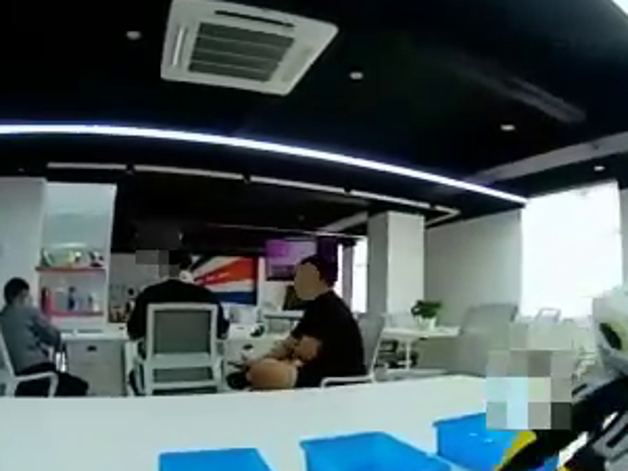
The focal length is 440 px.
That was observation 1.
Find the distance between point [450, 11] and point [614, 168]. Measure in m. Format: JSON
{"value_m": 3.24}
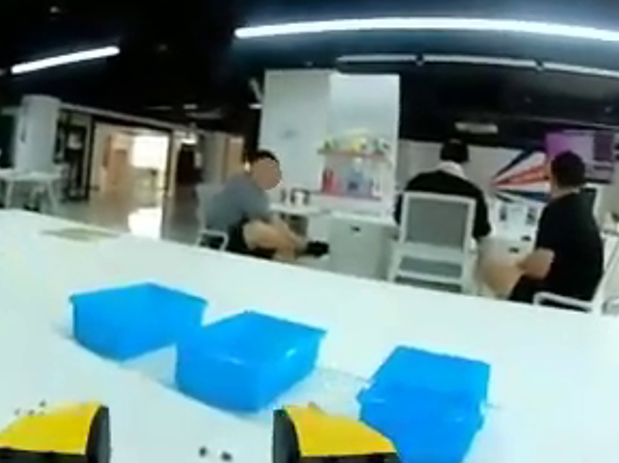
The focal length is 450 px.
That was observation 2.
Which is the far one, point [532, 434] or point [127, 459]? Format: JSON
{"value": "point [532, 434]"}
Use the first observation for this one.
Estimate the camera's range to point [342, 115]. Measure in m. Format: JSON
{"value_m": 3.81}
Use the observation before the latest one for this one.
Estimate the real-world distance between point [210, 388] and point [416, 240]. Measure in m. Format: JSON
{"value_m": 3.91}
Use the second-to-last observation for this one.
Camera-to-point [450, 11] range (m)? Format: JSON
{"value_m": 2.32}
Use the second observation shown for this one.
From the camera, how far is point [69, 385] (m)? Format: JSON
{"value_m": 0.41}
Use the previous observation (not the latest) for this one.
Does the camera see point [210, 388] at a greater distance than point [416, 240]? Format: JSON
{"value": false}
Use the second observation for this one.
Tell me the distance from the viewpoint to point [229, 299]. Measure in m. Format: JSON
{"value_m": 0.86}
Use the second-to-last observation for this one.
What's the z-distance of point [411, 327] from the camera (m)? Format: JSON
{"value_m": 4.28}
